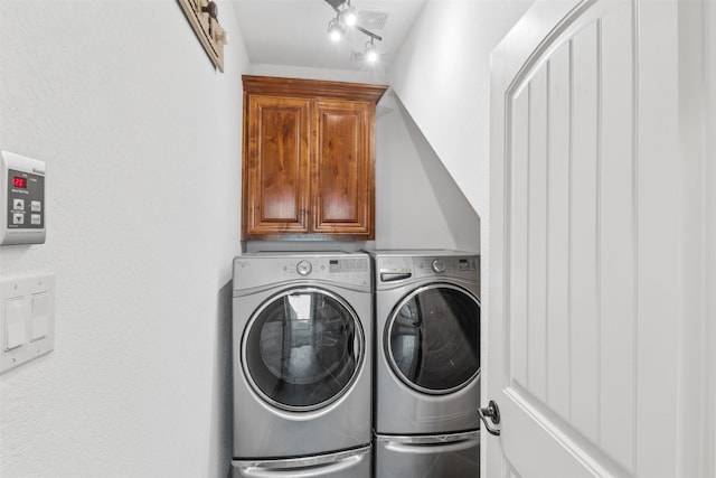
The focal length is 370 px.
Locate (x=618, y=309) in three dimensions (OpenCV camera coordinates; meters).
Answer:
(0.43, 0.12, 0.61)

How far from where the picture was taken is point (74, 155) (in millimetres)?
626

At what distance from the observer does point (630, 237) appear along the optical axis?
0.58 metres

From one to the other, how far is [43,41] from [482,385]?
1.47 meters

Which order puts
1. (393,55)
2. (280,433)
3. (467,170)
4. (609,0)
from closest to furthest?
(609,0), (467,170), (280,433), (393,55)

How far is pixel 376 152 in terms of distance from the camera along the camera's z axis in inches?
110

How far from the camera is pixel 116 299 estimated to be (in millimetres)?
760

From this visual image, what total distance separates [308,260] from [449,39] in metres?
1.20

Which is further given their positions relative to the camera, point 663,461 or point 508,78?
point 508,78

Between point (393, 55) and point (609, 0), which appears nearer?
point (609, 0)

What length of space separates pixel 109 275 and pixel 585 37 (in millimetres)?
1025

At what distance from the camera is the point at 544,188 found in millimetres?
827

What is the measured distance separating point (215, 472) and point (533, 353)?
1497mm

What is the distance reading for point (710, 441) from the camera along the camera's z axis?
448 millimetres

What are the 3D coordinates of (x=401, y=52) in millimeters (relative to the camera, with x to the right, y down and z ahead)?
(282, -1222, 2412)

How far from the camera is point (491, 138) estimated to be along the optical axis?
1116 mm

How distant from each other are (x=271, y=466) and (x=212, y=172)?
1366 millimetres

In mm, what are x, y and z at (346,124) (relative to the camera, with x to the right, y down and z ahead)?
(-78, -755, 2441)

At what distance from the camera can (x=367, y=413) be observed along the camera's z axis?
1.84 metres

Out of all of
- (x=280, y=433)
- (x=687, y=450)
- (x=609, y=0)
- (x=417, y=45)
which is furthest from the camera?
(x=417, y=45)

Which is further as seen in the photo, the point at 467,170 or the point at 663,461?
the point at 467,170

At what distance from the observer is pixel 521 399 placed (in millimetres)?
936

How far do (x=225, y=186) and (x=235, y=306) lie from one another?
58cm
